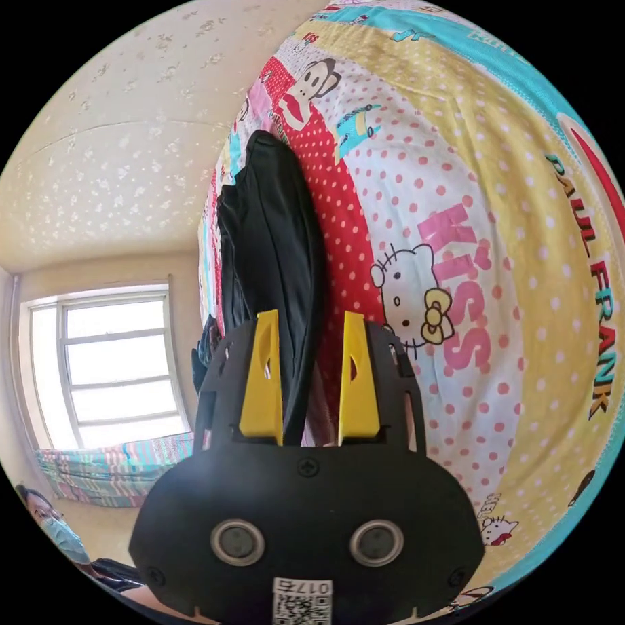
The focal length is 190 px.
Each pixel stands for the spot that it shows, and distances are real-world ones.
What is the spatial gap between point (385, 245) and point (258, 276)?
0.21 m

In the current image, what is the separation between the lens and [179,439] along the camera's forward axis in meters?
1.01

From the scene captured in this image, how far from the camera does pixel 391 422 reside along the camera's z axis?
0.06 metres

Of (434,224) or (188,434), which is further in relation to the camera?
(188,434)

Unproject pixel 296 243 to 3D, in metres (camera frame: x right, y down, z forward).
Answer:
(-0.017, -0.076, 0.204)

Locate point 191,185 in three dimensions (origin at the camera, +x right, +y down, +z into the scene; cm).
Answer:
(-62.8, -67.7, 75.2)

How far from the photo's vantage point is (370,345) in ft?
0.30

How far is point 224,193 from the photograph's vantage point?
1.329ft

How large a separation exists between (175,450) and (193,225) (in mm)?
1634

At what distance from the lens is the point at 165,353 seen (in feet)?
4.26

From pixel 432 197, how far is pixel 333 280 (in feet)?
0.37

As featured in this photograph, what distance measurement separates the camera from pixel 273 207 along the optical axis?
246mm

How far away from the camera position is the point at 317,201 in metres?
0.20

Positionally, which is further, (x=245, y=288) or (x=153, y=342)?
(x=153, y=342)

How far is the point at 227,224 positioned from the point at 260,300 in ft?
0.77

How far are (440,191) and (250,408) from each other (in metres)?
0.16

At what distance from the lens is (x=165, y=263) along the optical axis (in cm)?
126.1

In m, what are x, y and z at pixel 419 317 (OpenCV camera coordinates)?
(0.072, 0.003, 0.116)

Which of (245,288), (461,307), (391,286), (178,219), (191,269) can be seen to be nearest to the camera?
(461,307)

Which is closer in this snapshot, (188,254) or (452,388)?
(452,388)

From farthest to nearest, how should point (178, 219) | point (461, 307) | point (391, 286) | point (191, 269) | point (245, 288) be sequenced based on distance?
1. point (191, 269)
2. point (178, 219)
3. point (245, 288)
4. point (391, 286)
5. point (461, 307)

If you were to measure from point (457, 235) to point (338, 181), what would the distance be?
130mm

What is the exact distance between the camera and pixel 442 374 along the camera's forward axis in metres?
0.10
